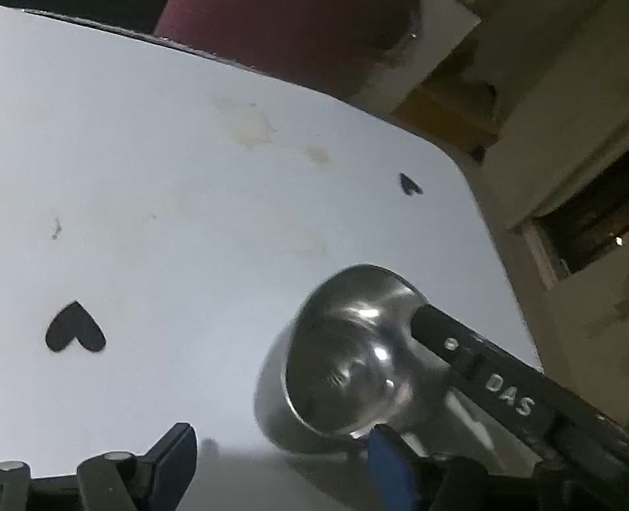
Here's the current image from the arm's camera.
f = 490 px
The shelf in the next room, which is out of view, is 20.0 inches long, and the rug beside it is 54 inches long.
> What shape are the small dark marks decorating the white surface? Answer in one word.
Heart
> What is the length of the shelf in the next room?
20.0 inches
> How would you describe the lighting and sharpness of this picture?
Dim and slightly soft
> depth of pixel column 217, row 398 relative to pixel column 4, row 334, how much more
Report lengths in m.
0.040
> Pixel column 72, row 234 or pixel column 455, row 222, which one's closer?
pixel column 72, row 234
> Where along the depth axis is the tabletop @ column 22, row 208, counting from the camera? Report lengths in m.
0.203
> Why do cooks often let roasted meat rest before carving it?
Resting helps the meat keep more of its juices when it is cut.
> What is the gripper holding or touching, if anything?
It appears to be gripping a metal cup or ladle with a black handle.
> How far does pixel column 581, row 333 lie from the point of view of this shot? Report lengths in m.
1.924
